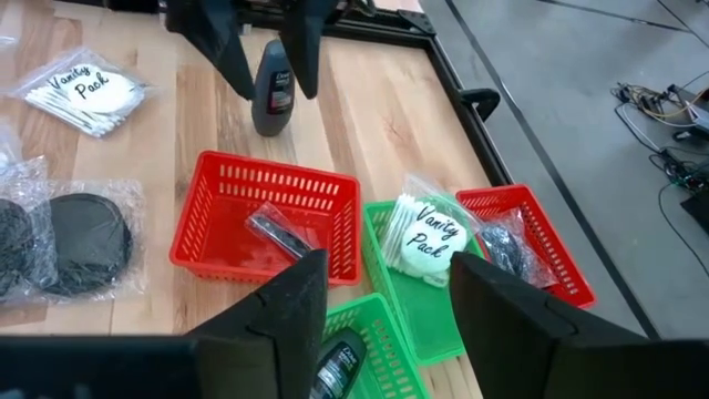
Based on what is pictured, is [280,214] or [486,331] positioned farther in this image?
[280,214]

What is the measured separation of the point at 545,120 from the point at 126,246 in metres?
2.60

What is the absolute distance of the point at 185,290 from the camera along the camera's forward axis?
313 mm

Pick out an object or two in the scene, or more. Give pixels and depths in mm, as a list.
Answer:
- small dark grey bottle [273,104]: 388 mm

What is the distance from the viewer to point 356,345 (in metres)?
0.31

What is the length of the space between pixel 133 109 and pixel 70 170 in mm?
95

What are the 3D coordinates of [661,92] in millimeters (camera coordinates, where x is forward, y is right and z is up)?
(3145, 2702, 962)

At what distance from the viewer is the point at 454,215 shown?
1.176 feet

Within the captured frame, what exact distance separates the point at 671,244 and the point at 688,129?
1.24m

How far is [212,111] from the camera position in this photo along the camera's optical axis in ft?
1.40

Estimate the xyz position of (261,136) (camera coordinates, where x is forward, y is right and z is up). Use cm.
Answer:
(43.0, -11.2, 7.7)

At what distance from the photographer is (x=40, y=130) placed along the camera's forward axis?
34.9 cm

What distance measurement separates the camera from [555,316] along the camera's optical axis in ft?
0.21

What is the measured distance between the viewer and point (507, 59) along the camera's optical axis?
105.27 inches

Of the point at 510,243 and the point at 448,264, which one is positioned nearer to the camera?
the point at 448,264

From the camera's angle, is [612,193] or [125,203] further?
[612,193]

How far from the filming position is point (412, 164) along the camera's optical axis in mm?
482

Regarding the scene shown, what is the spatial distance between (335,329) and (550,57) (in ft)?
10.87
